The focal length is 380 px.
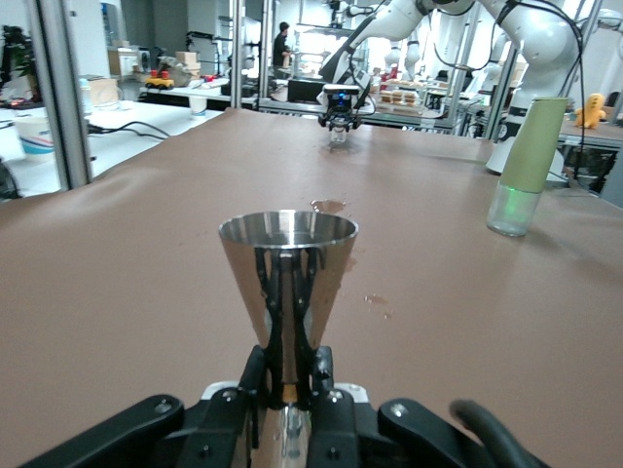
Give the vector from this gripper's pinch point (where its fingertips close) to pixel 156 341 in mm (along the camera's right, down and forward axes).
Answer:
(-136, 33, 182)

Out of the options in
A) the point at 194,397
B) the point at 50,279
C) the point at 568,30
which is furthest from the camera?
the point at 568,30

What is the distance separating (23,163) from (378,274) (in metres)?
0.767

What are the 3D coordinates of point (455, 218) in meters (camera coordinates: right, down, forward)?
(0.272, -0.037, 0.729)

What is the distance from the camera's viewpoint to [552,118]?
59.7 cm

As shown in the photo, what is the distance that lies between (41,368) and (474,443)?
1.118 ft

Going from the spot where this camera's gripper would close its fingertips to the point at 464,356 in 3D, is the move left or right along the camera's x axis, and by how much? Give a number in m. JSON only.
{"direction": "right", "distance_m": 0.160}

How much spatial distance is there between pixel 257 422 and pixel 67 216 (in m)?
0.554

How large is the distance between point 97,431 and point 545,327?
46.6cm

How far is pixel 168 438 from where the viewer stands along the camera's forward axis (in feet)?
0.349

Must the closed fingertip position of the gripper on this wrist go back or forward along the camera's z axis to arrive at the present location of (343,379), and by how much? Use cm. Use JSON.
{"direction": "forward", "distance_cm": 16.5}

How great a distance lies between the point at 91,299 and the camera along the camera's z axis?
1.282 ft

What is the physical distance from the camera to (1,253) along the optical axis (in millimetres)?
447

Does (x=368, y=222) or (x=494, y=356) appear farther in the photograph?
(x=368, y=222)

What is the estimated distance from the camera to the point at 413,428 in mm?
101

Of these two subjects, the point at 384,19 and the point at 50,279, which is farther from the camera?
the point at 384,19

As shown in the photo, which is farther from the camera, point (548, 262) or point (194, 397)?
point (548, 262)

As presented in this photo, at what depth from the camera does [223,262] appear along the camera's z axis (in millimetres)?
488

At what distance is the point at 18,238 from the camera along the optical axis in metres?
0.483

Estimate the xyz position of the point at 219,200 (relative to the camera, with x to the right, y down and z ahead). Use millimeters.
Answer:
(-173, -69, 687)

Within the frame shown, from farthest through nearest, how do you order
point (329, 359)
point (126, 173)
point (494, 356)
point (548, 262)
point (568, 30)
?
point (568, 30) → point (126, 173) → point (548, 262) → point (494, 356) → point (329, 359)

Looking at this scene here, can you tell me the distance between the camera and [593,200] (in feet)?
3.124

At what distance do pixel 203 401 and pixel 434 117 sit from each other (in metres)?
2.456

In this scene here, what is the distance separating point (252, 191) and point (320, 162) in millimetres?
317

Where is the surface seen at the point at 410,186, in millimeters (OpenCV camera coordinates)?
(227, -122, 895)

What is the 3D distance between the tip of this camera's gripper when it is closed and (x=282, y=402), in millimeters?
33

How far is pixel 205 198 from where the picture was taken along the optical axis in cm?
69.0
